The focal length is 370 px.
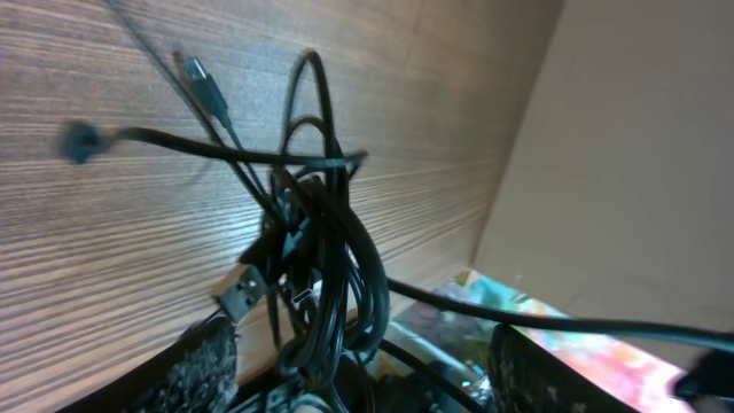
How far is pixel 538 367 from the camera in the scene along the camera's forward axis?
7.5cm

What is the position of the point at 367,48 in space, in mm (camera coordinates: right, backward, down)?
(0, -354, -151)

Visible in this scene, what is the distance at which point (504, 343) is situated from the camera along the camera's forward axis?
0.092 metres

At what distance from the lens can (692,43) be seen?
1.954 feet

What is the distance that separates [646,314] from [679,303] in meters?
0.057

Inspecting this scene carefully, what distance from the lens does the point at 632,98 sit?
652mm

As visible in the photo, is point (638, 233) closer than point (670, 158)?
No

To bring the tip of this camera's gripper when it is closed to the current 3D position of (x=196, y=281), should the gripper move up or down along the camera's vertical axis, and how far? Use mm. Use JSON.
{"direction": "down", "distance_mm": 28}

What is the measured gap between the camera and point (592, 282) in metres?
0.744

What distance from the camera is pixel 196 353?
0.258 ft

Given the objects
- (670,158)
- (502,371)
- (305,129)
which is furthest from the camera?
(670,158)

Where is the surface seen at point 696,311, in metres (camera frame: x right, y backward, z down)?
(0.580, -0.648, 0.183)

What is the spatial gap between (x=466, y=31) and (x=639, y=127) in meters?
0.407

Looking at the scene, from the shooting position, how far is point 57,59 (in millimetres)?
188

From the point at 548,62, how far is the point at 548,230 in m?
0.338

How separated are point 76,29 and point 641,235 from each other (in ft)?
2.722

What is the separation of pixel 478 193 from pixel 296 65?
532 mm

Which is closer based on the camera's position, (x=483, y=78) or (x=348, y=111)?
(x=348, y=111)

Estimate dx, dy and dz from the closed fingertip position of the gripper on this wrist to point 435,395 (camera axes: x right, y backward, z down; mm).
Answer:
(78, -326, 180)

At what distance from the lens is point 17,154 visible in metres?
0.190

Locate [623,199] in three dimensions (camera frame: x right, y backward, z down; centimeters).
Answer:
(47.5, -68.6, -1.6)

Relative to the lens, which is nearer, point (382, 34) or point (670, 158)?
point (382, 34)

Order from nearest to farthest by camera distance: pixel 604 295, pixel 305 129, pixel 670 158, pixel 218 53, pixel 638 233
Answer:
pixel 218 53 → pixel 305 129 → pixel 670 158 → pixel 638 233 → pixel 604 295

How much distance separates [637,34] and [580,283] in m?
0.472

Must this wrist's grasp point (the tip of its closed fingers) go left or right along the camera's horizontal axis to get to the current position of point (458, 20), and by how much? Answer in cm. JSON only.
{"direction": "right", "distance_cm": 11.1}

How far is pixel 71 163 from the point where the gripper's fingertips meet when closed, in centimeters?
21.1

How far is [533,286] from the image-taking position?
0.822 metres
